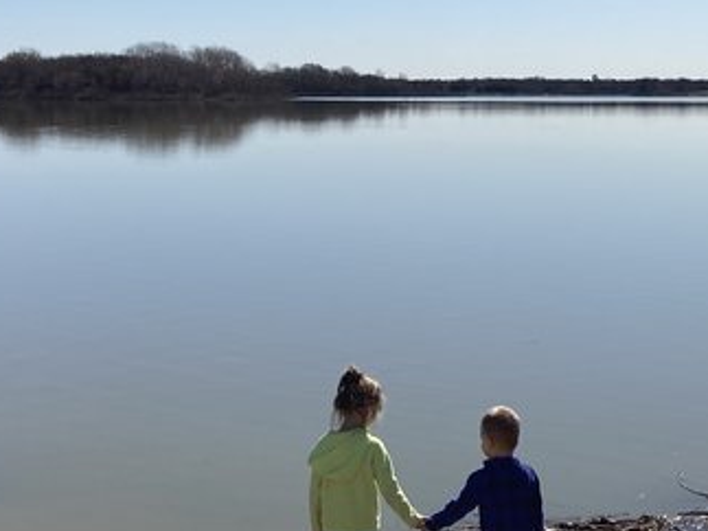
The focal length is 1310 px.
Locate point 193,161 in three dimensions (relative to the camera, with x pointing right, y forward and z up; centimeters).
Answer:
(-600, 5009, 398)

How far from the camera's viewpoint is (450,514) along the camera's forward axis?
6894 millimetres

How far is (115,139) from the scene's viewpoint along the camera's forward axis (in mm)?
63380

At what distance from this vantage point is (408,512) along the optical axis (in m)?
6.81

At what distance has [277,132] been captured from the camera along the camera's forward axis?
70713 mm

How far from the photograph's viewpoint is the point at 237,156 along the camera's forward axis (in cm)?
5252

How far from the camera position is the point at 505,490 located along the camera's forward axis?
683 centimetres

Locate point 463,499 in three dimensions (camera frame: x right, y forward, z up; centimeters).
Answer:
(56, 684, -117)

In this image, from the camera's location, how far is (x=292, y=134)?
68468mm

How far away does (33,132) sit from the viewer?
2695 inches

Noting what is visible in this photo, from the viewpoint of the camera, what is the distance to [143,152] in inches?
2141

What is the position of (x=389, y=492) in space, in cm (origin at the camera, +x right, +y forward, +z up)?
(19, 693, -115)

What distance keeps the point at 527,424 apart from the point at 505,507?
25.4 feet
